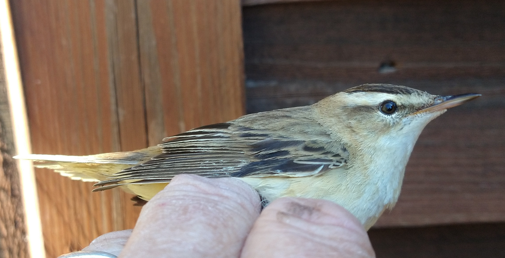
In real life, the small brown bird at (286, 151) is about 12 cm long.
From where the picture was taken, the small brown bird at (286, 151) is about 11 cm away.
